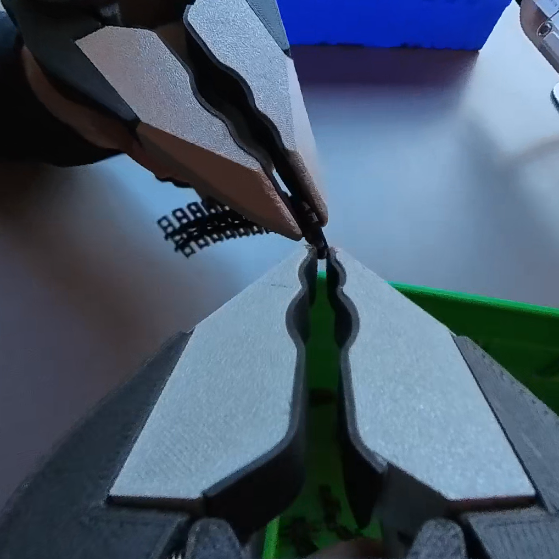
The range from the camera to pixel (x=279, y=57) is 17 cm.
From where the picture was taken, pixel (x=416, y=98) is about 43 cm away.
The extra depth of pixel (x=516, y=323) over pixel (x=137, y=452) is 12 cm.
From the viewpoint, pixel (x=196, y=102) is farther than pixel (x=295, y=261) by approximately 3 cm.
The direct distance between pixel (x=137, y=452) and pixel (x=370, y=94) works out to 43 cm.
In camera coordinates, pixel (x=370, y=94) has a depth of 43 cm.
